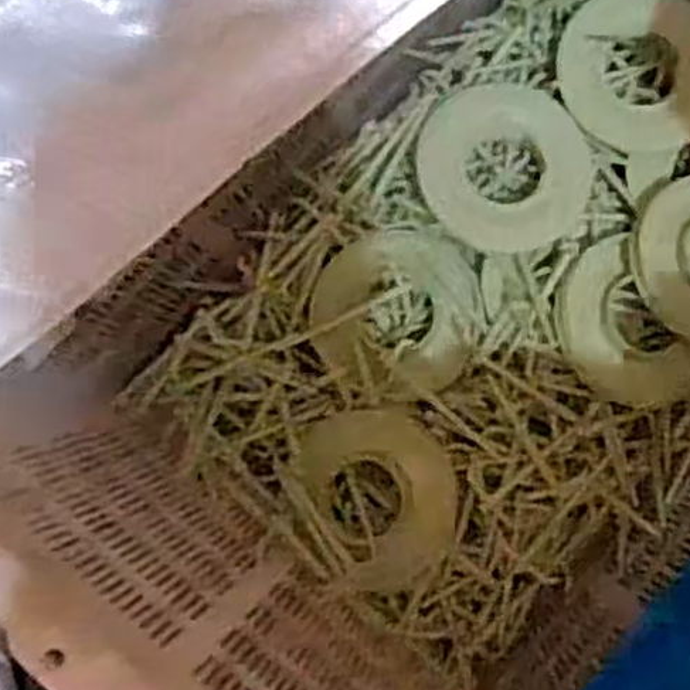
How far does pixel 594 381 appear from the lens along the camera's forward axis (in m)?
0.707

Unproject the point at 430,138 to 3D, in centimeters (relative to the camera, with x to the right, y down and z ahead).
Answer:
(6.7, -16.0, 75.5)

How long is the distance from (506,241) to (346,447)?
0.198 m

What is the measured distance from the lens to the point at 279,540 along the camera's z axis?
75.0 centimetres

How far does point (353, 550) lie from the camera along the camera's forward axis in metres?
0.750

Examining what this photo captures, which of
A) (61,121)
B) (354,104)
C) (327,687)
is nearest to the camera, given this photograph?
(61,121)

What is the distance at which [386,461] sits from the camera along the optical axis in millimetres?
750

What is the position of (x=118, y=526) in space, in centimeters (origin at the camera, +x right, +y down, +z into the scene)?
(-13.4, 11.0, 64.8)

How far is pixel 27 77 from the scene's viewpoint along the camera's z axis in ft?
1.731

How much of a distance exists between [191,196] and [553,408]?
0.315 m

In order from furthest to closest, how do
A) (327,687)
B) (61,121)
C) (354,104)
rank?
(354,104) > (327,687) > (61,121)

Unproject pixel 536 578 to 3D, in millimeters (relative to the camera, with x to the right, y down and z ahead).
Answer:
(144, 174, 732)

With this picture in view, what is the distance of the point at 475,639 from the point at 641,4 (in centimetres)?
50.1

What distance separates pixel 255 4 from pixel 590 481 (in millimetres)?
406

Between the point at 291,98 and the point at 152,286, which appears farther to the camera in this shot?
the point at 152,286

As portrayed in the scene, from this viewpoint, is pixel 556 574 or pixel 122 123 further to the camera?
pixel 556 574

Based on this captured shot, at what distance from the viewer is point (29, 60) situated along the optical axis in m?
0.526

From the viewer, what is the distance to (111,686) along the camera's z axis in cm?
52.0

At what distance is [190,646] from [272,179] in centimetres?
30.6

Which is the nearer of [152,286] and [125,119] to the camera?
[125,119]

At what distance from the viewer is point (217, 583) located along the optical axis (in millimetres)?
671

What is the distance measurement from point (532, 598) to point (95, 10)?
0.492 meters

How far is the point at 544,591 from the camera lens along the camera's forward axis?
731 millimetres
